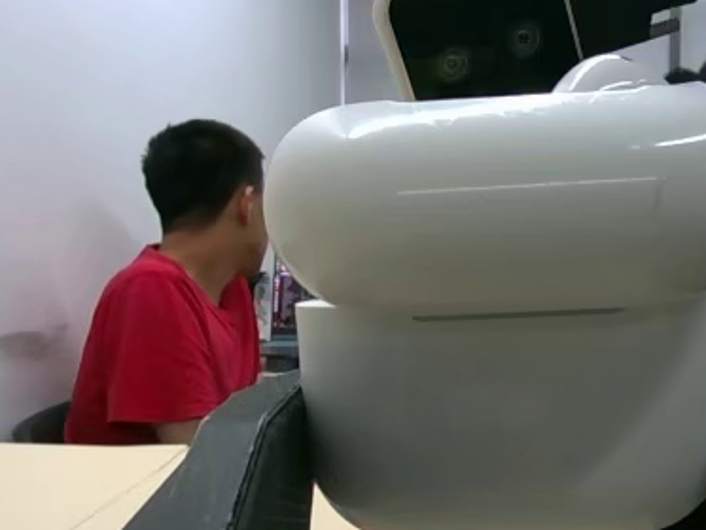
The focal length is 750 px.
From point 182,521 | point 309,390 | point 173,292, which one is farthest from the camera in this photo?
point 173,292

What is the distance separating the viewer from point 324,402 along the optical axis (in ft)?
0.294

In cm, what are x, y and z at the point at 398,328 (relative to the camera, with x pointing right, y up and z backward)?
(0.5, -0.7, -8.5)

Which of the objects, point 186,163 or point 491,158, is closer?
point 491,158

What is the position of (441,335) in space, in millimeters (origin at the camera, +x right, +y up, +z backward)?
(10, -8, -84)

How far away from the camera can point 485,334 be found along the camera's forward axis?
0.083 meters

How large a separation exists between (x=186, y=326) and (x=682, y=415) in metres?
1.031

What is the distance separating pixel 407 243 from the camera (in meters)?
0.076

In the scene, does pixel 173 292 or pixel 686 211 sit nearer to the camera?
pixel 686 211

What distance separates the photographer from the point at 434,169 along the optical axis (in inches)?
2.95

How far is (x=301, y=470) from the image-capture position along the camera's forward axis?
0.089 metres

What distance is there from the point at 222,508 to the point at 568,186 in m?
0.044

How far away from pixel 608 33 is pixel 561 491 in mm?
152

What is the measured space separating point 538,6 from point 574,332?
0.432ft

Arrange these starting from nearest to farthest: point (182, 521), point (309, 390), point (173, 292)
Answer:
point (182, 521) → point (309, 390) → point (173, 292)

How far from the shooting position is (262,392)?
0.303 feet

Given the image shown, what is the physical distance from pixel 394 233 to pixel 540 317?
0.78 inches

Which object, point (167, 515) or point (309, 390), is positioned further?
point (309, 390)

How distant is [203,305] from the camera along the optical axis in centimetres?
111.0

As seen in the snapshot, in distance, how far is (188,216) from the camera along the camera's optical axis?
45.12 inches

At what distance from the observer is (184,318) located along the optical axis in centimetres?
107.5

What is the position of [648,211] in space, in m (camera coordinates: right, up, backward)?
(0.029, 0.005, -0.071)

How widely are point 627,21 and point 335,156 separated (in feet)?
0.498
